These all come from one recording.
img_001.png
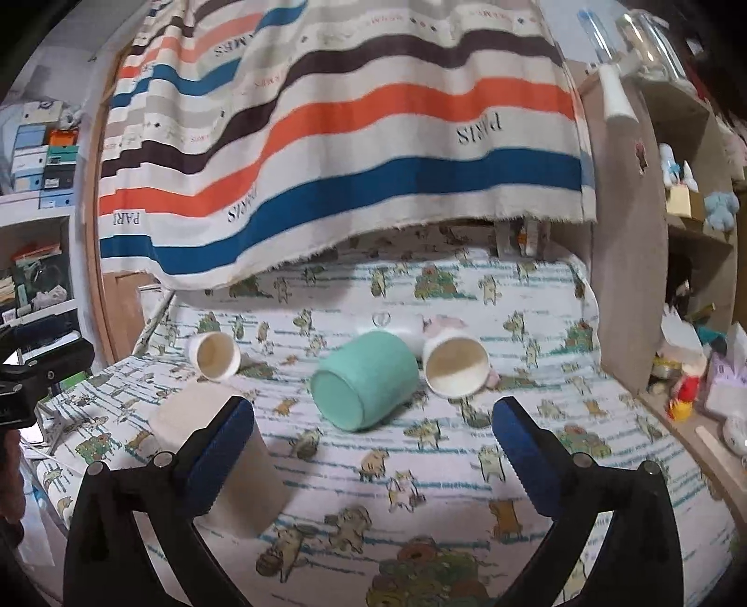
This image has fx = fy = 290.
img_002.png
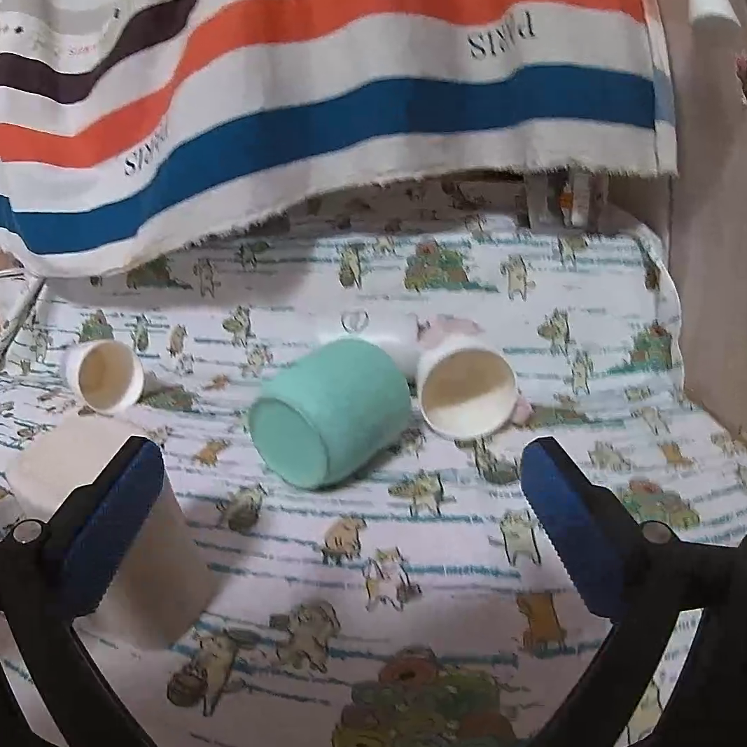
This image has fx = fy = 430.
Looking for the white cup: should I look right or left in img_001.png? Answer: left
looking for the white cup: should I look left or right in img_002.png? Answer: left
